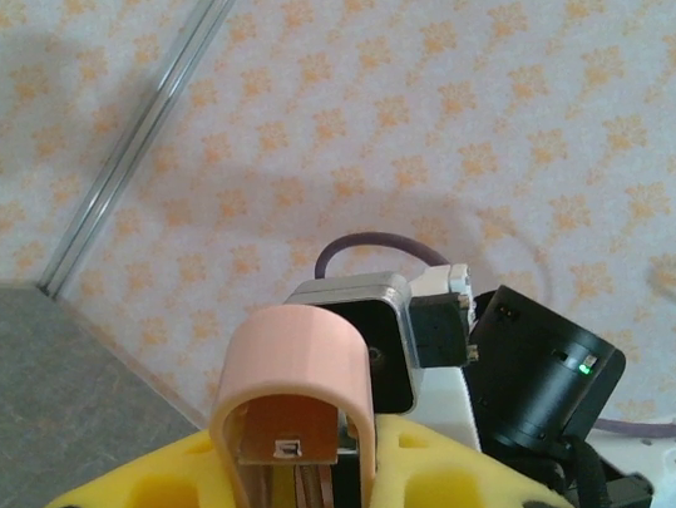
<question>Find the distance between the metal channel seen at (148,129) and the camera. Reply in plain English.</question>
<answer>About 790 millimeters from the camera.</answer>
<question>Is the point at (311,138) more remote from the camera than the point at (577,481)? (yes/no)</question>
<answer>Yes</answer>
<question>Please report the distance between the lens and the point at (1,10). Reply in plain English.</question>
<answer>524 millimeters, roughly.</answer>
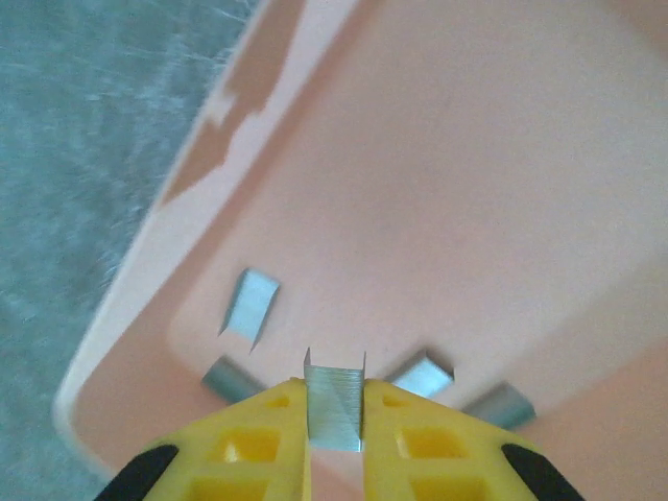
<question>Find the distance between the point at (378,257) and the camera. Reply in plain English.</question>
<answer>About 122 millimeters from the camera.</answer>
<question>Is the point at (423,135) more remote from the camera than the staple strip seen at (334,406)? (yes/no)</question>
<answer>Yes</answer>
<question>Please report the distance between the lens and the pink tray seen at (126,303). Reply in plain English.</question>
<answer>150 millimeters, roughly.</answer>
